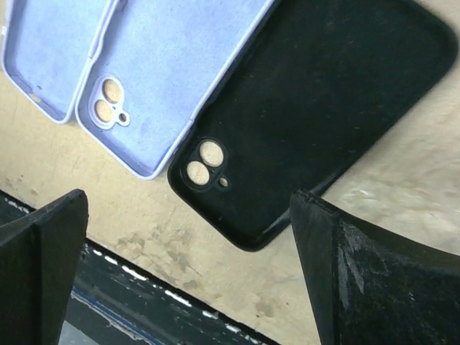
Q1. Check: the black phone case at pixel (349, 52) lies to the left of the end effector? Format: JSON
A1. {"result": false}

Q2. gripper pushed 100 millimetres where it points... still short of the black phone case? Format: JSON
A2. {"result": false}

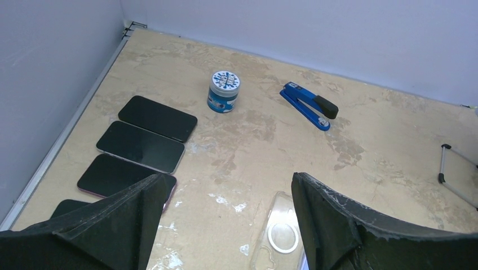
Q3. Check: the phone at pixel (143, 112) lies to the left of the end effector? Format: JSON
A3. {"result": true}

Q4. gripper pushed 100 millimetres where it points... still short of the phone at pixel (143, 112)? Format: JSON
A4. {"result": true}

